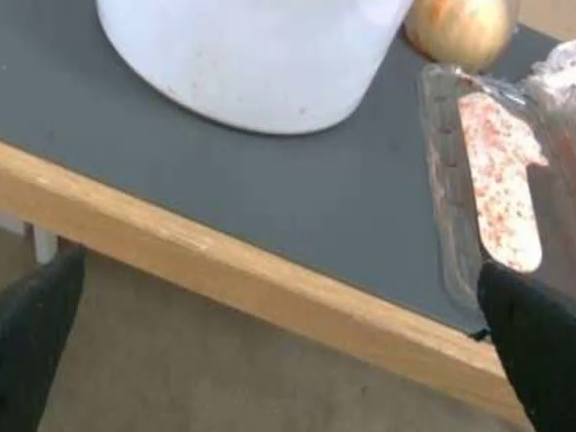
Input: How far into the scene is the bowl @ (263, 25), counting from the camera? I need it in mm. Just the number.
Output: 231
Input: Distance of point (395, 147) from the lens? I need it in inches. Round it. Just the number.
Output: 13
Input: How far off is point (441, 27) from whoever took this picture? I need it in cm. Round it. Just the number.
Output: 40
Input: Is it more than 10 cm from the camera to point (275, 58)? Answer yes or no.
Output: Yes
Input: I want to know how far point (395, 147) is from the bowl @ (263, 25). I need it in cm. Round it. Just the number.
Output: 12
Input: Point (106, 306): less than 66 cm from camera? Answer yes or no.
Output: No
